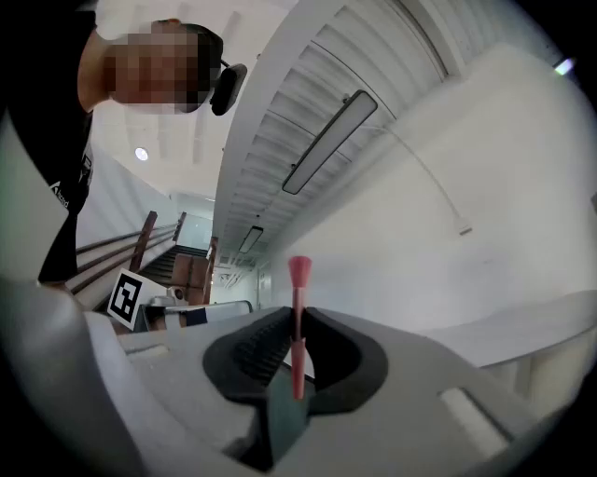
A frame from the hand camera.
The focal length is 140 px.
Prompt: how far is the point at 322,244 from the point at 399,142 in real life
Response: Just about 158.9 cm.

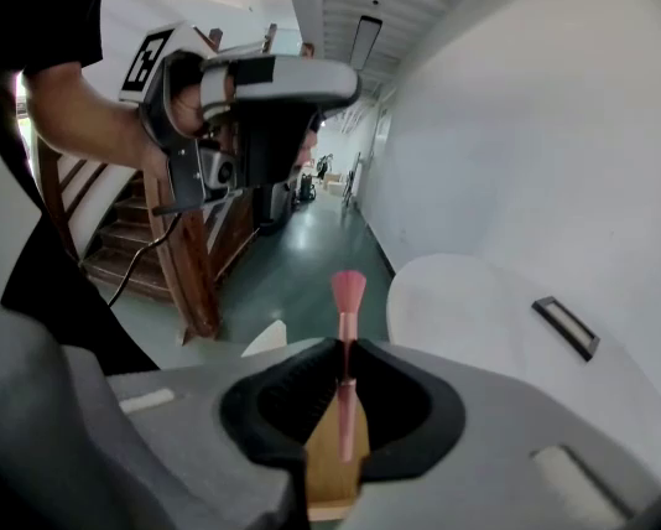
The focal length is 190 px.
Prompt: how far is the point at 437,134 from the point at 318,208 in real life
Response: Just about 223.1 cm.

